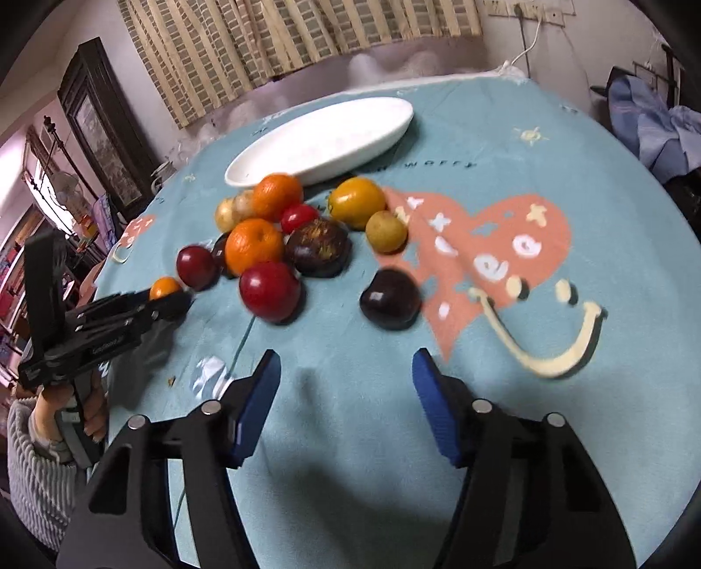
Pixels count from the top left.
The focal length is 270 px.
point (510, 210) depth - 15.8 cm
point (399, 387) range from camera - 11.9 cm
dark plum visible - yes
